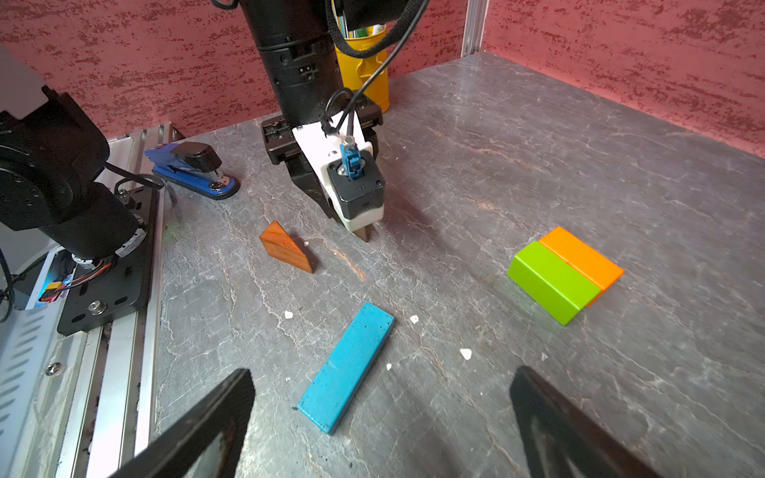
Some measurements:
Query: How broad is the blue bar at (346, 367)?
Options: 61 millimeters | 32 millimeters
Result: 32 millimeters
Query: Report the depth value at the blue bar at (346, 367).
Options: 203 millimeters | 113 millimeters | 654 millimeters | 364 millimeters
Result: 203 millimeters
